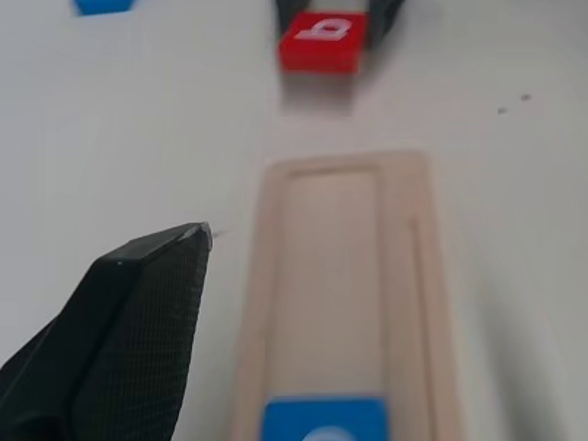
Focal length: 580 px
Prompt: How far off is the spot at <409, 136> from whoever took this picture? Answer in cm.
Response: 21.8

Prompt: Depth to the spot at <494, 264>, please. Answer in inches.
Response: 7.0

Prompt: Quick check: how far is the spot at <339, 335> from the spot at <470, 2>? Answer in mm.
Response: 188

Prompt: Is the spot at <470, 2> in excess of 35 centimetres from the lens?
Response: No

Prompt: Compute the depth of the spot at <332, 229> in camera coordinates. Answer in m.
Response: 0.194

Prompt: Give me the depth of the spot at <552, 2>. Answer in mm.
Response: 261

